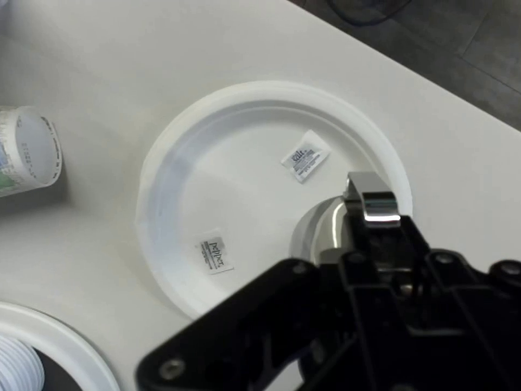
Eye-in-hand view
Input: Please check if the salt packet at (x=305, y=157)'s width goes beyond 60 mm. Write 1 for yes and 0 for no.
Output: 0
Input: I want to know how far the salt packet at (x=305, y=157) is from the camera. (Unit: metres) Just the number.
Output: 0.33
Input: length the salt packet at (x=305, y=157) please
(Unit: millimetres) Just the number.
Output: 38
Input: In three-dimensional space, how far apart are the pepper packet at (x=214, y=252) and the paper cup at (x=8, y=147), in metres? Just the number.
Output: 0.17
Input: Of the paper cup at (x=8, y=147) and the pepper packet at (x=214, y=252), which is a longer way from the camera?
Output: pepper packet
